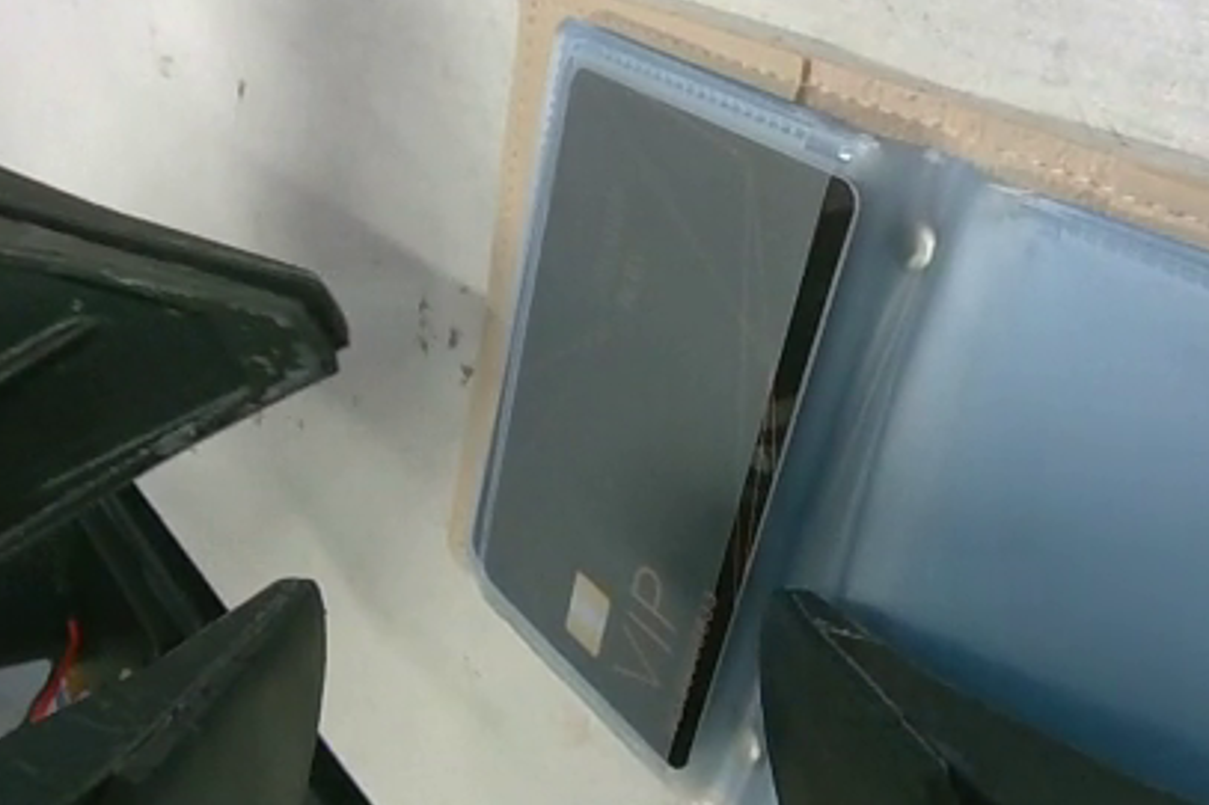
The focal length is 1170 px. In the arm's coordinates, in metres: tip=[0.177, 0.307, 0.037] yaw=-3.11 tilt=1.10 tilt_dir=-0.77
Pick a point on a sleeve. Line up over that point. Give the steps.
Sleeve: pixel (669, 393)
Where the gripper would land: (665, 583)
Offset right in the picture ≈ 0.002 m
Offset up in the picture ≈ 0.027 m
Picture right, in the arm's axes = (cos(yaw), sin(yaw)) = (cos(-3.11), sin(-3.11)) = (-1.000, -0.032)
Picture up, in the arm's axes = (-sin(yaw), cos(yaw)) = (0.032, -1.000)
Move = offset right × picture right + offset up × picture up = 0.002 × (-1.000, -0.032) + 0.027 × (0.032, -1.000) = (-0.001, -0.027) m
New position = tip + move = (0.177, 0.307) + (-0.001, -0.027) = (0.176, 0.280) m
Length of the move = √((-0.001)² + (-0.027)²) = 0.027 m
Lined up before moving (within 0.02 m)? 0.027 ≥ 0.02, so no
